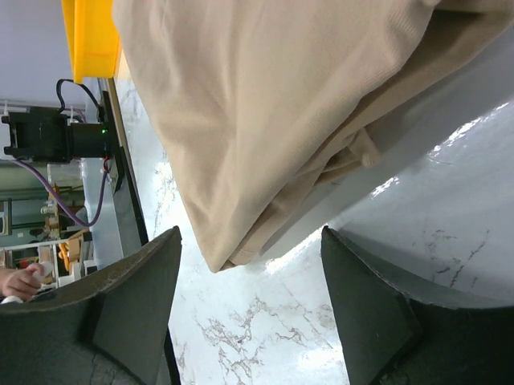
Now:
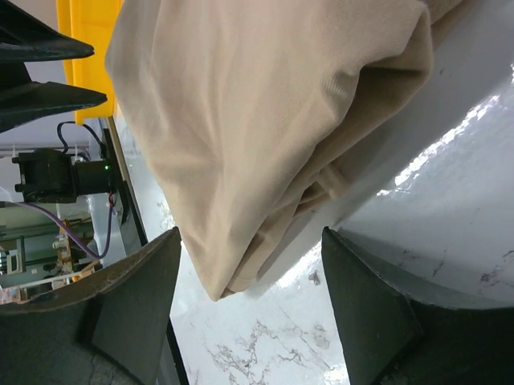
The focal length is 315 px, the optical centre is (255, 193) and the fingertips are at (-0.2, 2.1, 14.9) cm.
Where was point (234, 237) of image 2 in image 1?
[244, 205]
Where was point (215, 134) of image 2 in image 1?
[230, 93]
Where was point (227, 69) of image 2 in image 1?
[254, 18]
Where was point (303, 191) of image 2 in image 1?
[330, 157]
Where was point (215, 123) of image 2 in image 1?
[232, 81]
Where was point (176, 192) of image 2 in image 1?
[181, 153]
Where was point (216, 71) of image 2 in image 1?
[239, 22]
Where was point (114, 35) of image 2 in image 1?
out of view
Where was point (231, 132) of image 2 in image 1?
[252, 89]
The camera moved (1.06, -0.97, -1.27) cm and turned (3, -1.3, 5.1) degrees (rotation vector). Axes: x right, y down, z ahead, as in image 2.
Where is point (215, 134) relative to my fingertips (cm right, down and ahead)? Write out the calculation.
Match in image 1: (230, 93)
Lens distortion: small
Corrected for the turn = (230, 93) rotated by (-3, 1.3, -5.1) degrees = (230, 113)
Shift in y = 113 - 134 = -21 px
Pixels from centre = 113 - 193 = -80 px
Depth = (focal length × move down - pixels from centre × move ahead) / shift = (315 × (-0.97) - (-80) × (-1.27)) / (-21) = (-305.55 - 101.6) / (-21) = -407.15 / (-21) = 19.4 cm
Right of the camera = (x - centre x) × depth / focal length = (215 - 255) × 19.4 / 315 = -2.5 cm
Down from the camera = (y - centre y) × depth / focal length = (134 - 193) × 19.4 / 315 = -3.6 cm
Offset = (right, down, depth) - fingertips = (-2.5, -3.6, 19.4) - (-0.2, 2.1, 14.9) = (-2.3, -5.7, 4.5) cm
If I closed now, would that point be between the fingertips? no
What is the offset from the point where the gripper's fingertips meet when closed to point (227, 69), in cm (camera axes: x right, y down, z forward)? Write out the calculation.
Match in image 1: (254, 18)
Lens distortion: small
Corrected for the turn = (254, 18) rotated by (-3, 1.3, -5.1) degrees = (247, 39)
Shift in y = 39 - 69 = -30 px
Pixels from centre = 39 - 193 = -154 px
Depth = (focal length × move down - pixels from centre × move ahead) / shift = (315 × (-0.97) - (-154) × (-1.27)) / (-30) = (-305.55 - 195.58) / (-30) = -501.13 / (-30) = 16.7 cm
Right of the camera = (x - centre x) × depth / focal length = (227 - 255) × 16.7 / 315 = -1.5 cm
Down from the camera = (y - centre y) × depth / focal length = (69 - 193) × 16.7 / 315 = -6.6 cm
Offset = (right, down, depth) - fingertips = (-1.5, -6.6, 16.7) - (-0.2, 2.1, 14.9) = (-1.3, -8.7, 1.8) cm
If I closed now, would that point be between the fingertips? no
